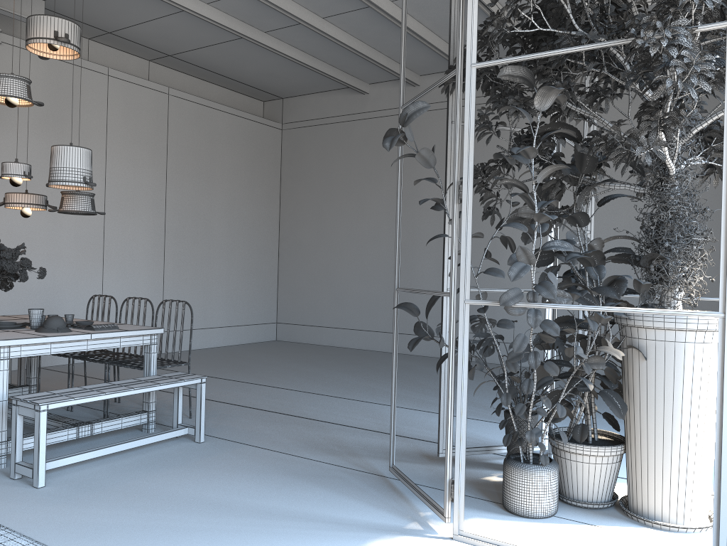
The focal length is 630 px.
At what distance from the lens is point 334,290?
1059cm

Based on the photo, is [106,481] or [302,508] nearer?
[302,508]

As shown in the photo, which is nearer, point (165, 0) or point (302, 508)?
point (302, 508)

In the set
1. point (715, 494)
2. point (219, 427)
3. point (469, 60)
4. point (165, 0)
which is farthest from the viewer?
point (165, 0)

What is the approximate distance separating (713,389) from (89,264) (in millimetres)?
7316

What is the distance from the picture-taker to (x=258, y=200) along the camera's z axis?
1079 centimetres

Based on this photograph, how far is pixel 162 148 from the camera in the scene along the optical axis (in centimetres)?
909

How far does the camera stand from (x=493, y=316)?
905cm

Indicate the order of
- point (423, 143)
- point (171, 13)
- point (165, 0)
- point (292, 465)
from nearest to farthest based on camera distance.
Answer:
point (292, 465) < point (165, 0) < point (171, 13) < point (423, 143)

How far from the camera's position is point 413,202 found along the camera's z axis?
9.79 metres

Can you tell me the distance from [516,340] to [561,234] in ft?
19.4

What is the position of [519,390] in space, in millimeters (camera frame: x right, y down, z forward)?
(968, 730, 3910)

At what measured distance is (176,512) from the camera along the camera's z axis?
10.6 feet

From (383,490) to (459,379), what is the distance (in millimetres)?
1063

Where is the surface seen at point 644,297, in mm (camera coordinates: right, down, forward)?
(1480, 129, 3320)

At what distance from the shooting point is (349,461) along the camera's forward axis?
13.7 ft

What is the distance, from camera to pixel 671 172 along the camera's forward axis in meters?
3.24

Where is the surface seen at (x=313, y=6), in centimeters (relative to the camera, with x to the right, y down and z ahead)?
(-58, -309, 732)

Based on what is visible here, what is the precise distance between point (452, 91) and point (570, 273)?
138cm

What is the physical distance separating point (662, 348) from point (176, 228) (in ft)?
24.8

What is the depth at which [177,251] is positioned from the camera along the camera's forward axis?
9362 mm

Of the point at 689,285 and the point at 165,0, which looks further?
the point at 165,0

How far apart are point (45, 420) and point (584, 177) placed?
11.3 ft
